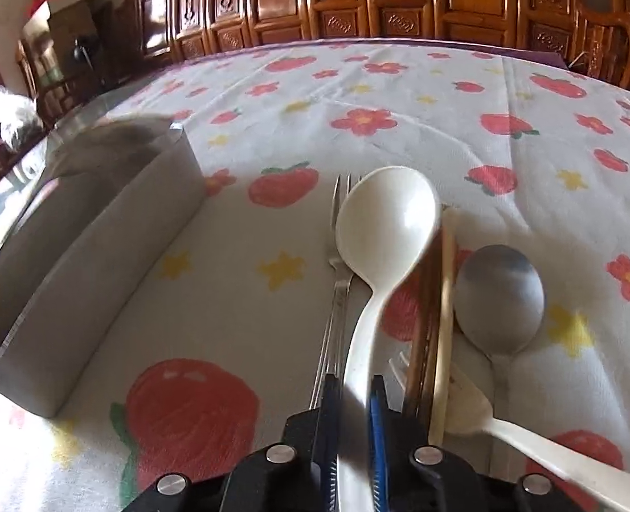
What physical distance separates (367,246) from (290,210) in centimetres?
7.5

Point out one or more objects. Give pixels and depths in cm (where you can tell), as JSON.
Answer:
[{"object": "white plastic fork", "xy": [554, 457]}, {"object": "big white ladle spoon", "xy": [384, 230], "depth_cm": 15.4}, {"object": "metal fork", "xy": [341, 287], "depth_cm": 16.9}]

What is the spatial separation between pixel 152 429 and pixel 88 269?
3.61 inches

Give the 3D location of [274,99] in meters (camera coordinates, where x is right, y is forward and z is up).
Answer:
(-0.048, 0.369, 0.178)

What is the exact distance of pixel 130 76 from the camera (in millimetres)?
1509

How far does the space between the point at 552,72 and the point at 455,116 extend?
275mm

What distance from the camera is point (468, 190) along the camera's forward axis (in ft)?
0.669

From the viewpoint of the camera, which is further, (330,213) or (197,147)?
(197,147)

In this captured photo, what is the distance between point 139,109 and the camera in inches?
20.15

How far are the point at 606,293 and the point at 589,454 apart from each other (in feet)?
0.286

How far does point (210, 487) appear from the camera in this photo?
6.6 centimetres

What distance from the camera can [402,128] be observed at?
0.889 feet

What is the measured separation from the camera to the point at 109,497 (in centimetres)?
11.2

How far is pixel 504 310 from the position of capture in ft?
0.434

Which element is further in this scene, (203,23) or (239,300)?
(203,23)

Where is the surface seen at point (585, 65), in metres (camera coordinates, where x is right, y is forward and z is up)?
(0.676, 0.616, 0.539)

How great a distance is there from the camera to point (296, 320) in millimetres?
161

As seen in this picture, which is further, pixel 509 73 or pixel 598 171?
pixel 509 73
